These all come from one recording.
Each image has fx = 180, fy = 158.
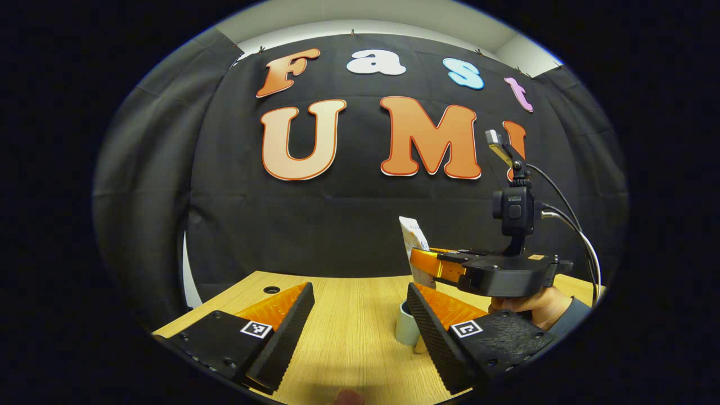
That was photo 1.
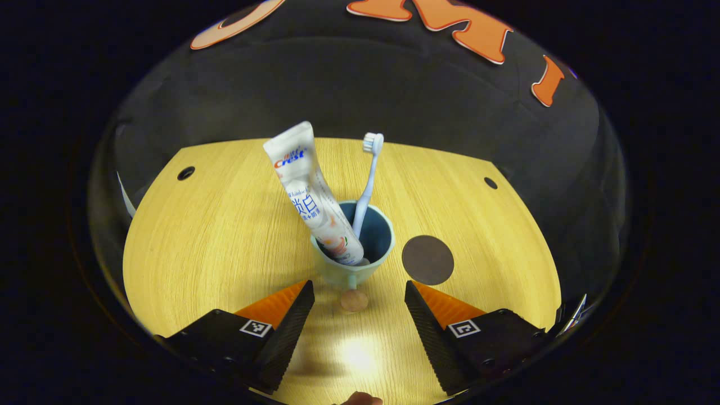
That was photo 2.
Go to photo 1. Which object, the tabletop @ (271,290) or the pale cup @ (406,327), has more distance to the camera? the tabletop
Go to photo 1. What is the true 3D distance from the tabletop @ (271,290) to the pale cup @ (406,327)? 17.2 inches
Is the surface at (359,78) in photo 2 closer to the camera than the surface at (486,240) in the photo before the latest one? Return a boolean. true
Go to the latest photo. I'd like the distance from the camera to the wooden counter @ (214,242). 9.4 inches
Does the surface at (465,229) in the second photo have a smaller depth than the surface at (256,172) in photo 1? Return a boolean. true
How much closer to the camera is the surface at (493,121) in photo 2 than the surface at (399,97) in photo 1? 5.3 inches
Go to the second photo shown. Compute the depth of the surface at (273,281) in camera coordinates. 8.8 inches
